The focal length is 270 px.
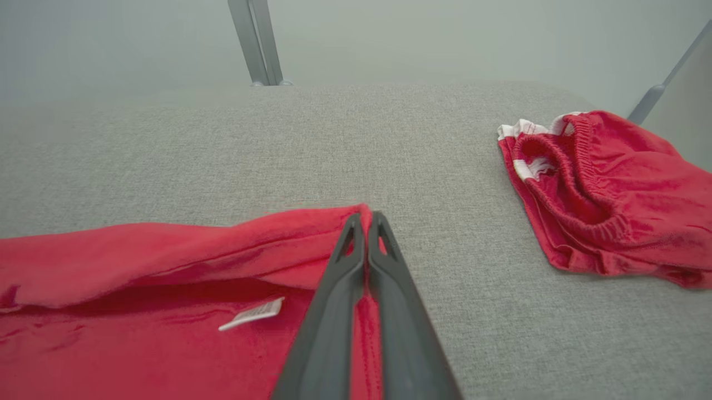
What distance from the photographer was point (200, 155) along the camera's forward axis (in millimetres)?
255

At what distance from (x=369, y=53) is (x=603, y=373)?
0.629m

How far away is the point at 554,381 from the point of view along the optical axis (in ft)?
0.472

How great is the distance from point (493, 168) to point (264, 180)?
0.202 m

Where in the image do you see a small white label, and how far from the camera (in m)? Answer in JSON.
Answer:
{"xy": [253, 313], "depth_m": 0.144}

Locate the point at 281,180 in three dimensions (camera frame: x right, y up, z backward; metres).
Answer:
(-0.063, 0.015, -0.232)

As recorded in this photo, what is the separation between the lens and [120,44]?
0.578 m

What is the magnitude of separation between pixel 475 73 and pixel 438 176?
1.730ft

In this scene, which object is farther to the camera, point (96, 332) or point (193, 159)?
point (193, 159)

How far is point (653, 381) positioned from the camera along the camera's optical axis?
0.467 ft

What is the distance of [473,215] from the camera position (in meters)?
0.210

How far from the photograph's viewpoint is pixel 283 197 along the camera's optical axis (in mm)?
219

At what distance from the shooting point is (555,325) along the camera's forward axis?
0.161 metres

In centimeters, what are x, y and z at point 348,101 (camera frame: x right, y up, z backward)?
(-0.9, 11.7, -33.0)

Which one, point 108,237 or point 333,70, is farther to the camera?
point 333,70

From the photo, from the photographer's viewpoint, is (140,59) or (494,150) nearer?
(494,150)

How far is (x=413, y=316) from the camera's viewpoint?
6.3 cm

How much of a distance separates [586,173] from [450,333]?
6.02 inches
